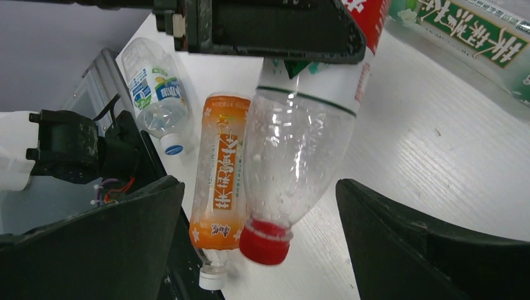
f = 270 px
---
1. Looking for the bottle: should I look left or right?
left
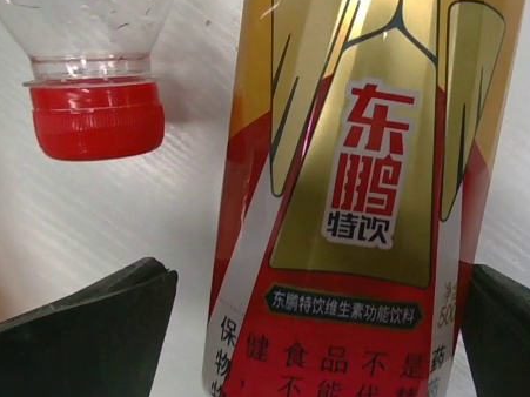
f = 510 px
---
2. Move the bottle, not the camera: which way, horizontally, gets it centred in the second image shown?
left
